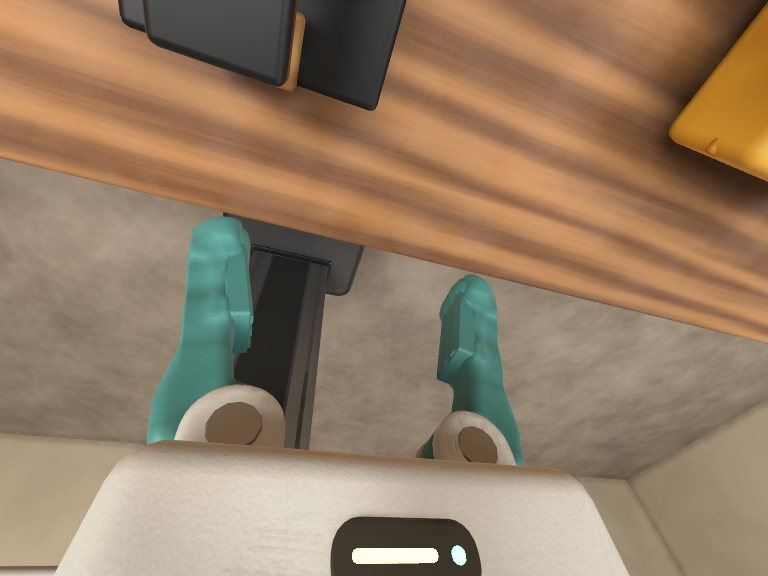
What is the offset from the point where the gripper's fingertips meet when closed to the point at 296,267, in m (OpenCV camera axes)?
(-0.244, -0.053, 0.836)

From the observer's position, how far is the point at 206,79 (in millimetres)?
267

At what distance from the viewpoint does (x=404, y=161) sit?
1.046ft

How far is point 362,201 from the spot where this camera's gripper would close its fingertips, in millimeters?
235

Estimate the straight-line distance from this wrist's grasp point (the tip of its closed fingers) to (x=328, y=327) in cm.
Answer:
145.3

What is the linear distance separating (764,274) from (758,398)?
9.306ft

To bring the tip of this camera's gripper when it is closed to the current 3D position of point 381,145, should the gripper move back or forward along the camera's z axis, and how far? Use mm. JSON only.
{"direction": "forward", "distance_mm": 186}

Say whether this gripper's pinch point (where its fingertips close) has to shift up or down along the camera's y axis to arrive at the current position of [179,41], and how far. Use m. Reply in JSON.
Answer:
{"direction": "up", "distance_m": 0.118}

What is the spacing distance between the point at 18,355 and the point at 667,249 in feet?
7.67

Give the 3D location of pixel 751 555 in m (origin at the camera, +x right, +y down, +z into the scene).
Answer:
(2.443, 1.778, 2.192)

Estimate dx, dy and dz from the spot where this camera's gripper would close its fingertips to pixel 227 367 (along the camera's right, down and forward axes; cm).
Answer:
(-2.3, 2.3, -5.2)

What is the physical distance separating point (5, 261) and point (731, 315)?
2.05 meters

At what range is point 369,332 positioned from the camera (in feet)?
5.19

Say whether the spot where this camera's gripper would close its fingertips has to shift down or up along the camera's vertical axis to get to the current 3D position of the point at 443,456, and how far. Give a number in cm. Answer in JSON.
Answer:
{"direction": "down", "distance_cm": 4.1}

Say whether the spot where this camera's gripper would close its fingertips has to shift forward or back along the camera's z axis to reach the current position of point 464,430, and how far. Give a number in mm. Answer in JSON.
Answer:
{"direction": "back", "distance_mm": 49}

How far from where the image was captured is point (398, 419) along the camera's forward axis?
2.09 m

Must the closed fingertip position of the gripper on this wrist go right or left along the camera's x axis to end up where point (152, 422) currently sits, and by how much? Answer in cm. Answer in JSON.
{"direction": "left", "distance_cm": 3.0}

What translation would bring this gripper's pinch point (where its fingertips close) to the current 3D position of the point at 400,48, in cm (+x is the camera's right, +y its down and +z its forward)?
(2.4, -18.5, 14.1)

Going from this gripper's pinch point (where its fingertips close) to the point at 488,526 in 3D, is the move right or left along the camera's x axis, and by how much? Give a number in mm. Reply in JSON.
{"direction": "right", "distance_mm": 25}

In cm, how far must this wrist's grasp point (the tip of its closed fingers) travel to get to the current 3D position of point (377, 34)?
23.1
